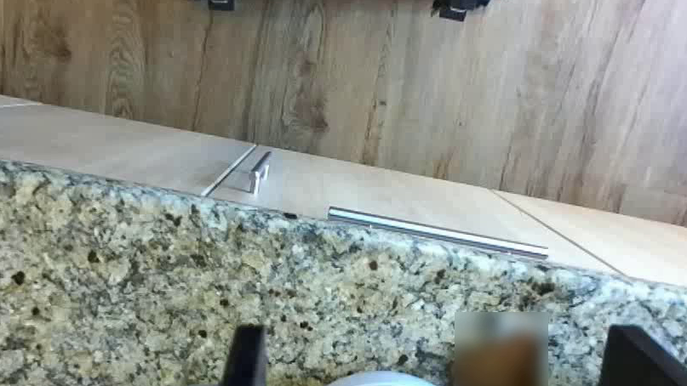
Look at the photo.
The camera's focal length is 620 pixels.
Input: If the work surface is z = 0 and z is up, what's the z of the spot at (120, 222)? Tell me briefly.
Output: Relative to the work surface, the height of the spot at (120, 222) is 0.0 centimeters.
